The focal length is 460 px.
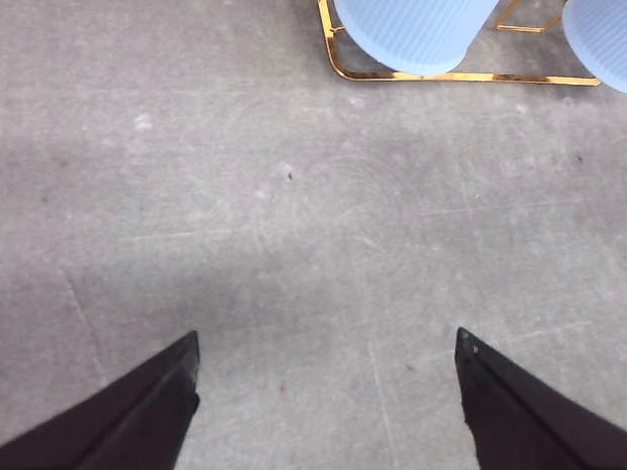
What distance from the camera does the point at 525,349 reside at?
265 millimetres

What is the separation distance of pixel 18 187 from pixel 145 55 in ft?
0.32

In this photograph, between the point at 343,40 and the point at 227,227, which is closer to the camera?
the point at 227,227

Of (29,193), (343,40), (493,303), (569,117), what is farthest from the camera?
(569,117)

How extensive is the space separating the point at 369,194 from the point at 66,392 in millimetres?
179

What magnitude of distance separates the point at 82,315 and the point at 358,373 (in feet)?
0.44

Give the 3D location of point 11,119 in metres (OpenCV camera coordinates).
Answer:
(-0.145, -0.056, 0.225)

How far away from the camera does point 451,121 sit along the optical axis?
30.5cm

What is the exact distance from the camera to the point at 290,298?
236 mm

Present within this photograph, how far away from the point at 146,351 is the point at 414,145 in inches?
7.66

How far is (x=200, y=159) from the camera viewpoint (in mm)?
246

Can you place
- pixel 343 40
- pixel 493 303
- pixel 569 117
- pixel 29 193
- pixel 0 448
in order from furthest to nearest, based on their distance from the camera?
1. pixel 569 117
2. pixel 343 40
3. pixel 493 303
4. pixel 29 193
5. pixel 0 448

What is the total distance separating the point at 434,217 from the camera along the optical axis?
10.89 inches

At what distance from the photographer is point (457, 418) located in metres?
0.24

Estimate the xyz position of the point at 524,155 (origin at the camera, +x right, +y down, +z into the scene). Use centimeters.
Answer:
(14.6, -5.5, 31.4)

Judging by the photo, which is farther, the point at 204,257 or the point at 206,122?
the point at 206,122

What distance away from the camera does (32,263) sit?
208mm

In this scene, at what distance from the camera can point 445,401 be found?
0.24m

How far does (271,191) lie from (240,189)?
0.02m

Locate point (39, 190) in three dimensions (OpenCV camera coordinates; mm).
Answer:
(-127, -21, 218)

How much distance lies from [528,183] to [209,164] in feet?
0.69

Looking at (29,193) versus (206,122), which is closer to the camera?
(29,193)

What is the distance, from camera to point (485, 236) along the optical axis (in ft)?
0.93
